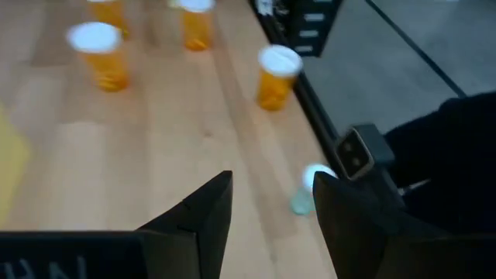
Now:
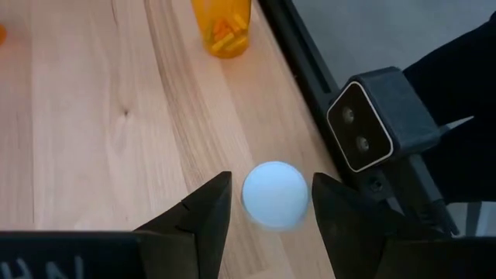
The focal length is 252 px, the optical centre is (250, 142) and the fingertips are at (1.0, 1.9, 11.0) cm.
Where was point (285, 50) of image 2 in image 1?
[307, 112]
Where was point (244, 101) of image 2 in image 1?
[282, 137]
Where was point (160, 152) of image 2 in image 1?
[231, 160]
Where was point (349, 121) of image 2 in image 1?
[348, 150]
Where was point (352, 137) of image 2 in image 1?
[350, 158]
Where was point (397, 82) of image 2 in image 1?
[375, 132]
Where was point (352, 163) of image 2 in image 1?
[348, 173]
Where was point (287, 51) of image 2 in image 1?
[308, 113]
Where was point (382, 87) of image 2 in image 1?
[367, 133]
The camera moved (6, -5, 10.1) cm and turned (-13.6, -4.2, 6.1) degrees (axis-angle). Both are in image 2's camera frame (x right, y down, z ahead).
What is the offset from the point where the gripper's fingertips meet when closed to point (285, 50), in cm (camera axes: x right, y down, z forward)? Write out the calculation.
Same point in image 1: (307, 112)
Lens distortion: small
Corrected for the turn = (307, 112) rotated by (13.6, 4.2, -6.1) degrees = (324, 40)
Shift in x = 324 - 285 = 39 px
Pixels from centre = 324 - 250 = 74 px
Depth = (focal length * move right - pixels from centre * move ahead) / shift = (252 * 6 - 74 * 10.1) / 39 = (1512 - 747.4) / 39 = 764.6 / 39 = 19.6 cm
Right of the camera = (x - centre x) * depth / focal length = (285 - 250) * 19.6 / 252 = 2.7 cm
Down from the camera = (y - centre y) * depth / focal length = (50 - 142) * 19.6 / 252 = -7.2 cm
Offset = (right, down, depth) - fingertips = (2.7, -7.2, 19.6) - (1.0, 1.9, 11.0) = (1.7, -9.1, 8.6) cm
Would closing now pinch that exact spot? no
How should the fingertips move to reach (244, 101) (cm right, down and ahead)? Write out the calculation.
Same point in image 1: (282, 137)
Lens distortion: small
Corrected for the turn = (282, 137) rotated by (13.6, 4.2, -6.1) degrees = (298, 71)
Shift in x = 298 - 244 = 54 px
Pixels from centre = 298 - 250 = 48 px
Depth = (focal length * move right - pixels from centre * move ahead) / shift = (252 * 6 - 48 * 10.1) / 54 = (1512 - 484.8) / 54 = 1027.2 / 54 = 19.0 cm
Right of the camera = (x - centre x) * depth / focal length = (244 - 250) * 19.0 / 252 = -0.5 cm
Down from the camera = (y - centre y) * depth / focal length = (101 - 142) * 19.0 / 252 = -3.1 cm
Offset = (right, down, depth) - fingertips = (-0.5, -3.1, 19.0) - (1.0, 1.9, 11.0) = (-1.5, -5.0, 8.0) cm
Would closing now pinch that exact spot? no
